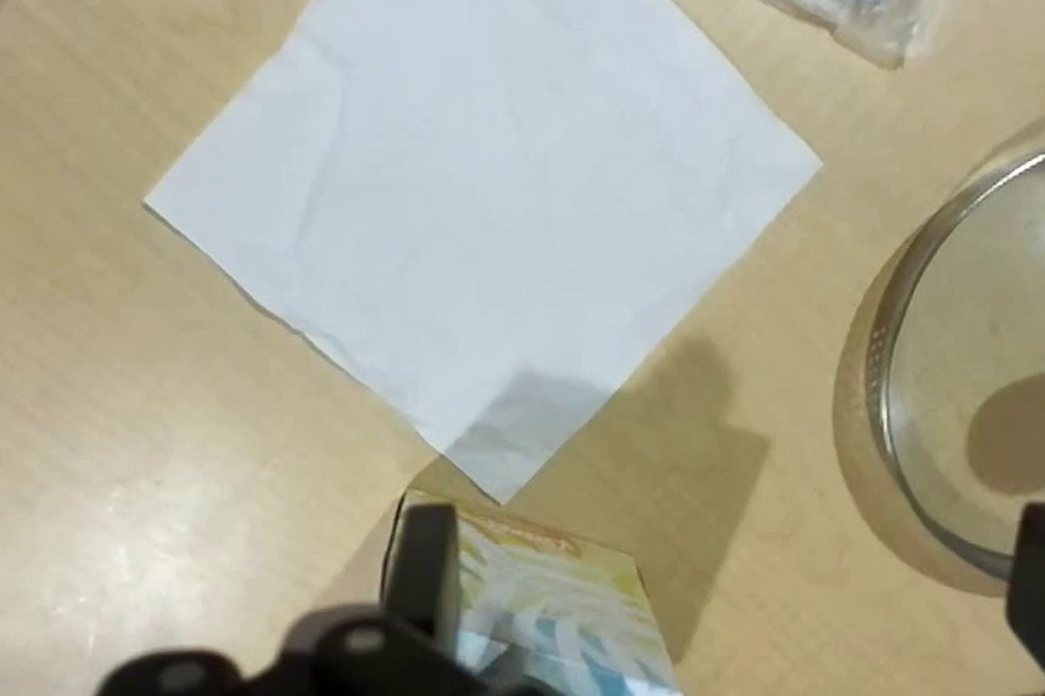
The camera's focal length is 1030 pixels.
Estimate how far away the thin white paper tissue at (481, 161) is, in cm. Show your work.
True size ≈ 20.0 cm
Opposite edges: (307, 7), (670, 328)
Apparent size = √((670 - 307)² + (328 - 7)²) = 485 px
Depth = focal length × true size / apparent size = 1030 × 20.0 / 485 = 42.5 cm
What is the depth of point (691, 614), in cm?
49.7
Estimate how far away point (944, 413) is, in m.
0.478
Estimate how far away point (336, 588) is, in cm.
48.0
